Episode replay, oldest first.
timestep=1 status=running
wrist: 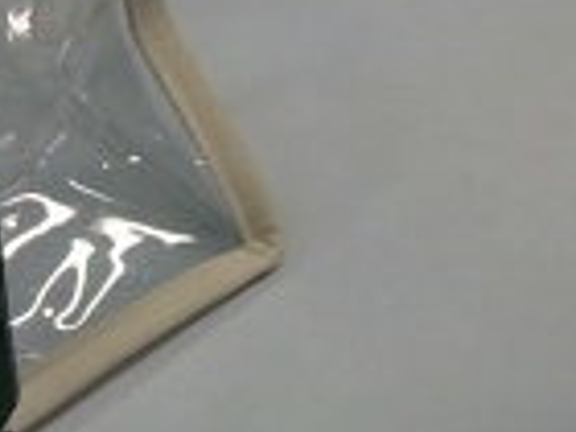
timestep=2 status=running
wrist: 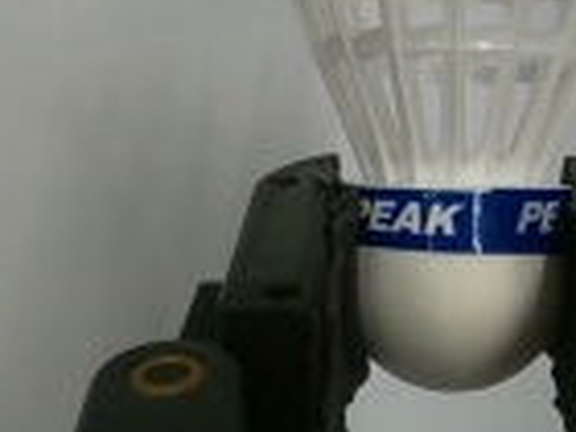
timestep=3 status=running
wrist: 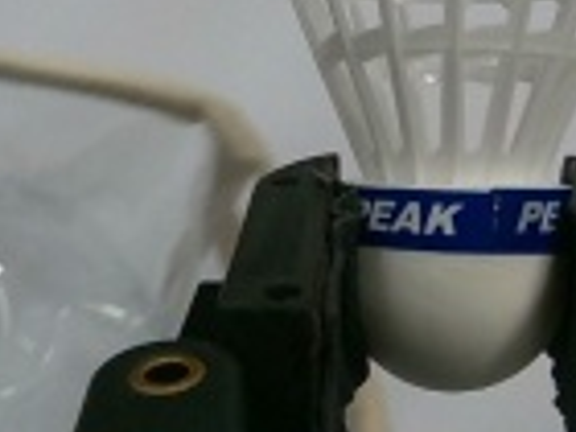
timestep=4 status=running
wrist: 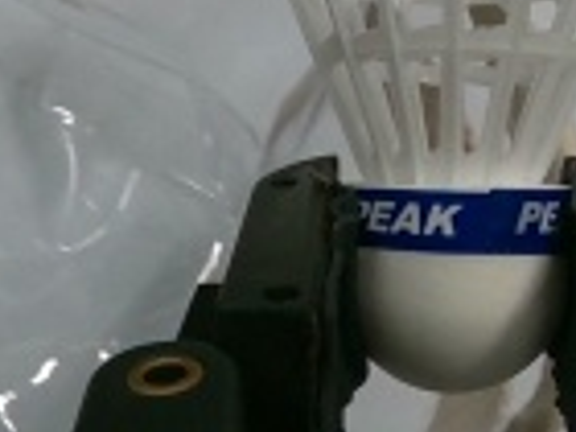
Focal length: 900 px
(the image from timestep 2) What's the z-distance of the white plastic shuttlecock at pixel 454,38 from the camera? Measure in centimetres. 8.3 cm
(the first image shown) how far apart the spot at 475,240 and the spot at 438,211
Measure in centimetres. 1.5 cm
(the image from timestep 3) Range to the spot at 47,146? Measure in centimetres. 41.6 cm
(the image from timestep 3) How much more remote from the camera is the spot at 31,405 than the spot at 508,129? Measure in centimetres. 25.9 cm
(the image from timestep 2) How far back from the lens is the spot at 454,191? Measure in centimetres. 9.0 cm
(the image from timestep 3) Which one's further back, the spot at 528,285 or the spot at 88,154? the spot at 88,154
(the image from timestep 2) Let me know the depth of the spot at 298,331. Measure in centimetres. 7.5 cm
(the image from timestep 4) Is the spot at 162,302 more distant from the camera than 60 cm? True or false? false
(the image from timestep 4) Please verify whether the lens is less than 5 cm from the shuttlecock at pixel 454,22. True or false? false
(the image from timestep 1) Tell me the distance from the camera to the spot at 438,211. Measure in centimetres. 24.2 cm
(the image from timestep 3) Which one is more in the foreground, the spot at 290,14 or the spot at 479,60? the spot at 479,60
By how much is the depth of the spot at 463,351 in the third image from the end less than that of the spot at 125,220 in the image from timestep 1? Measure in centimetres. 14.5 cm
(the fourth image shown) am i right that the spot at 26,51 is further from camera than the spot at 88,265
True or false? true
